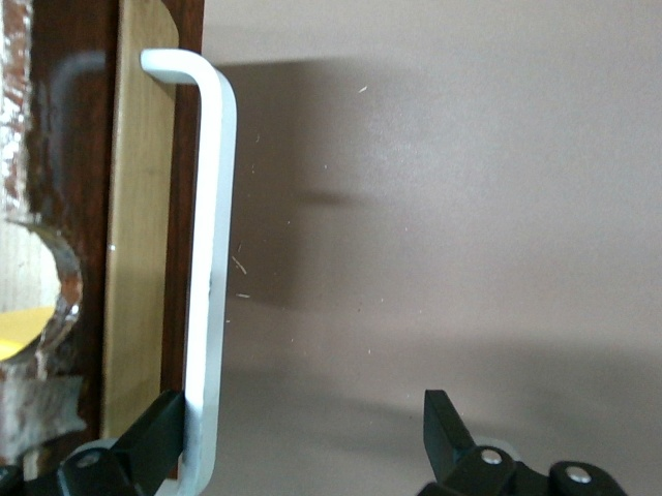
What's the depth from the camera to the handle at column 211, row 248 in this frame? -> about 0.133 metres
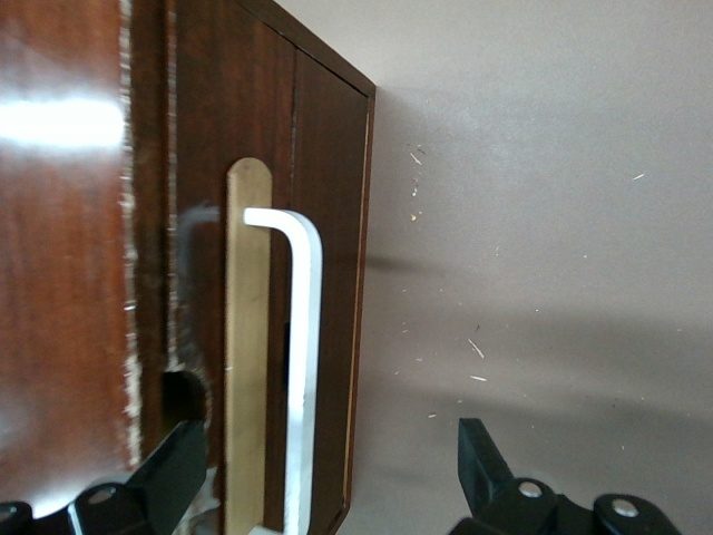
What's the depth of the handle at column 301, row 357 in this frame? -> about 0.177 metres
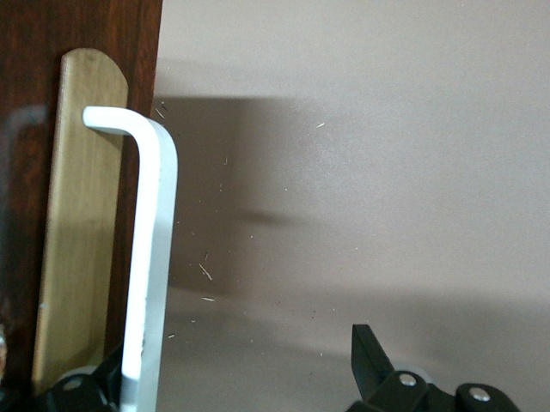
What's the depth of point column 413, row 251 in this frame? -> about 0.239 metres
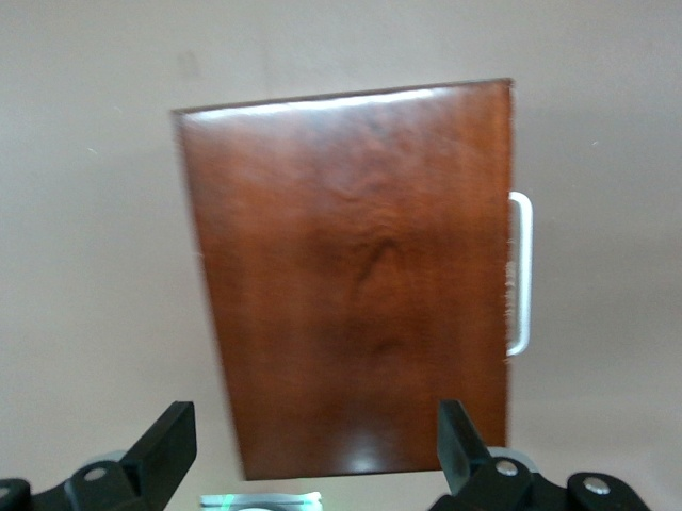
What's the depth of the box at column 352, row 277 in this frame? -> about 0.342 metres
